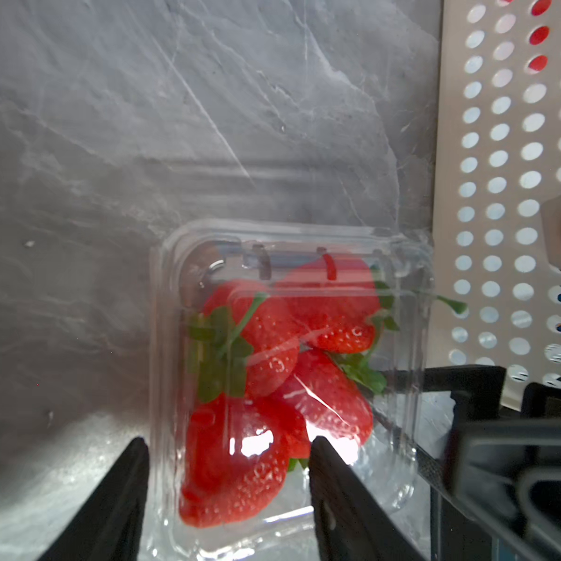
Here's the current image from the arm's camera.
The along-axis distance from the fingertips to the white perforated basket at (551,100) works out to 12 cm.
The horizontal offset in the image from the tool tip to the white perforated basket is 17 cm to the right.
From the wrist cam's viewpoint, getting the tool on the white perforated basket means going up.
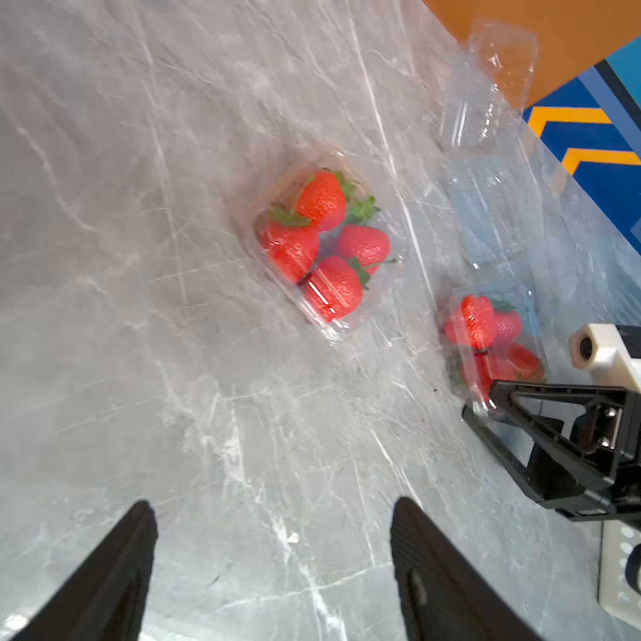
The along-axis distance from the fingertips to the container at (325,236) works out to 17 cm.
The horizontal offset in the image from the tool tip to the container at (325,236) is 3 cm to the right.
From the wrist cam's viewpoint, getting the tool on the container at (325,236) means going up.
